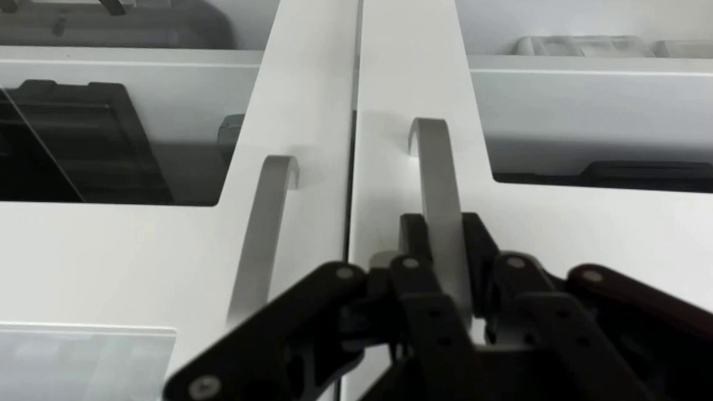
Question: distance from the grey bar handle located at (x=443, y=203) to the spot at (x=407, y=62)?
[A] 5.7 inches
[B] 1.2 inches
[C] 2.6 inches
[D] 12.2 inches
Answer: A

Question: distance from the spot at (x=512, y=141) to the spot at (x=384, y=21)?
[A] 8.0 inches
[B] 15.2 inches
Answer: A

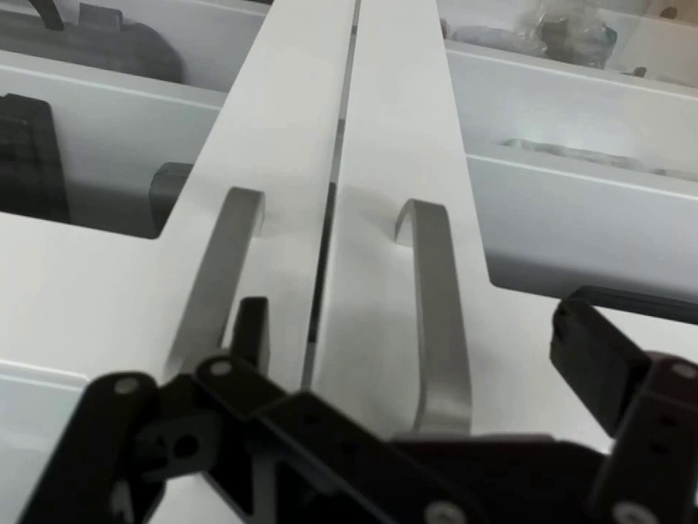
Question: distance from the door located at (x=288, y=124) to the spot at (x=1, y=141)?
[A] 8.9 inches
[B] 14.0 inches
Answer: A

Question: distance from the spot at (x=674, y=413) to the spot at (x=99, y=85)?
[A] 10.8 inches
[B] 15.8 inches
Answer: B

